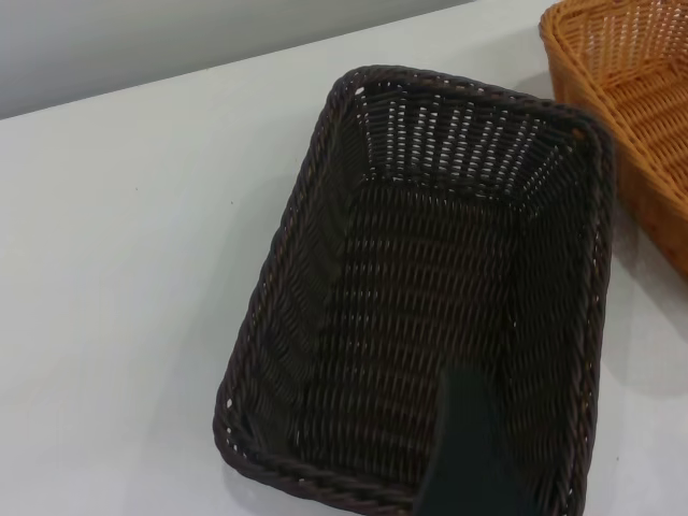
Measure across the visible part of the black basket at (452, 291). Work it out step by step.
Physical span: about 20.4 cm
Edge pixels: (262, 271), (603, 325)
Span in the image = sqrt((603 - 262)^2 + (325 - 271)^2) = 345 px
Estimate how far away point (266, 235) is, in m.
0.536
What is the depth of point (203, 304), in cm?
50.4
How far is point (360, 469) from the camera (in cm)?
42.9
